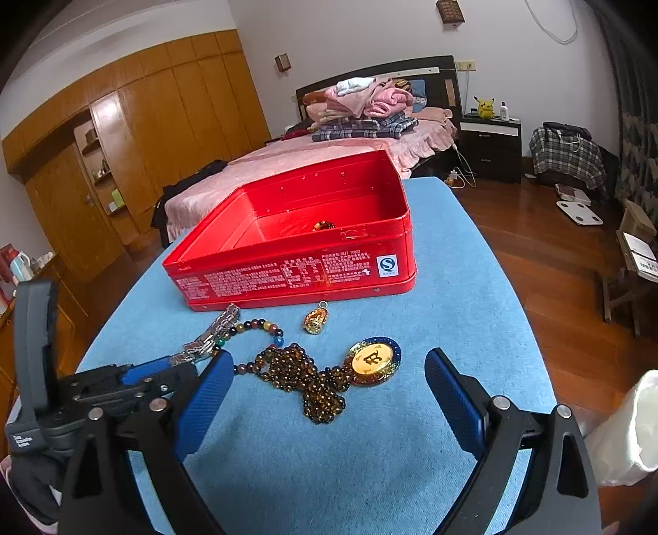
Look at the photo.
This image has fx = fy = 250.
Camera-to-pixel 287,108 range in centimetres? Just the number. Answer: 279.3
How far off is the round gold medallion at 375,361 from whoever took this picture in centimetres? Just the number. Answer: 15.3
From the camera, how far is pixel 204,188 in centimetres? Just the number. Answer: 118.8
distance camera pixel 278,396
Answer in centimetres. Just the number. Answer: 15.7
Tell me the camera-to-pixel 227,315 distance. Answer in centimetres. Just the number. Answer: 22.3
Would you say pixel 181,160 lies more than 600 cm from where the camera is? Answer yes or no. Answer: no
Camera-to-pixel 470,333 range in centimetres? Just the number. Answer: 15.4
